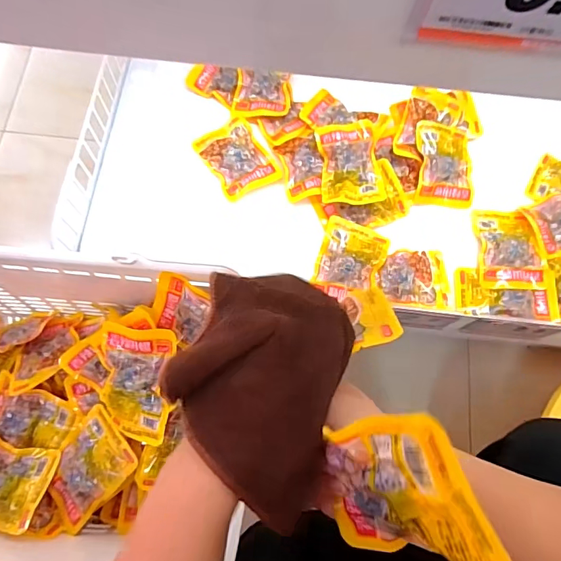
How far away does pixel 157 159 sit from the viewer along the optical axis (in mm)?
600

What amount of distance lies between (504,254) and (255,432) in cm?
47.1

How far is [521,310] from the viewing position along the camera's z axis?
54.0 cm

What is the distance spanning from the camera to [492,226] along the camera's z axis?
1.921 ft

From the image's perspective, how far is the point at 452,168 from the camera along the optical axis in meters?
0.59

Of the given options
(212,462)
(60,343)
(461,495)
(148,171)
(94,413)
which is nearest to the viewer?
(461,495)

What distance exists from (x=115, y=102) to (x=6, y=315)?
0.34m

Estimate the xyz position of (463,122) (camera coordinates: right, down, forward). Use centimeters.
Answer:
(25.9, -22.4, 62.4)

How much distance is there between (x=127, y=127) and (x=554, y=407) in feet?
2.13

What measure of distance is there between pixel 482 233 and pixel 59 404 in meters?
0.57

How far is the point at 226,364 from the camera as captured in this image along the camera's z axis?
9.24 inches

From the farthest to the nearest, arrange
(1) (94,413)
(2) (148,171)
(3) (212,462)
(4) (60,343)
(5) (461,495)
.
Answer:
(2) (148,171)
(4) (60,343)
(1) (94,413)
(3) (212,462)
(5) (461,495)

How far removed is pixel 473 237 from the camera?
598 millimetres

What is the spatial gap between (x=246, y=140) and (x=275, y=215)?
113mm

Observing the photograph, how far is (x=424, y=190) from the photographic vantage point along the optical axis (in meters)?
0.59

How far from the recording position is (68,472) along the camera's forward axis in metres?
0.47

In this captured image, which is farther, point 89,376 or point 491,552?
point 89,376

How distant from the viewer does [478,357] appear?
649mm

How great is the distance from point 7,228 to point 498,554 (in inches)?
28.64

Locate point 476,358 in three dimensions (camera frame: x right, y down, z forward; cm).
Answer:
(28.7, 11.4, 64.9)

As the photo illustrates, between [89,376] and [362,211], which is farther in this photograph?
[362,211]

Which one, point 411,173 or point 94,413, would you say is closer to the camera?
point 94,413

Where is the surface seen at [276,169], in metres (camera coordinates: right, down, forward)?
(-0.005, -0.151, 0.589)
